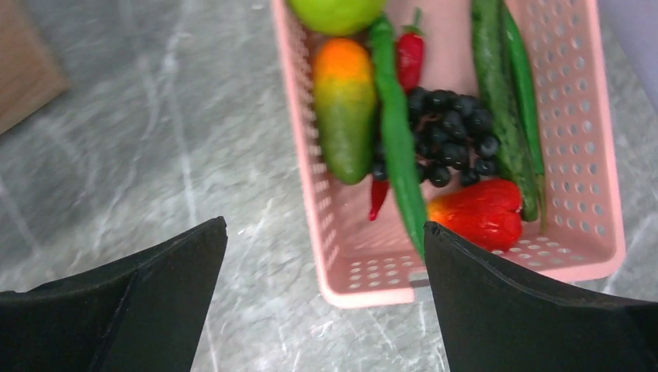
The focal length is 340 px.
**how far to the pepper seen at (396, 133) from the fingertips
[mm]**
115

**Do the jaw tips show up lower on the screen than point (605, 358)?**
no

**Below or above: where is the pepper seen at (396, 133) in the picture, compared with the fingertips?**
above

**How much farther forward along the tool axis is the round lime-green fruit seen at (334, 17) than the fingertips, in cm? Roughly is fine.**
17

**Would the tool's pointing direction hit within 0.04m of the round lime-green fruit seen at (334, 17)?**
yes

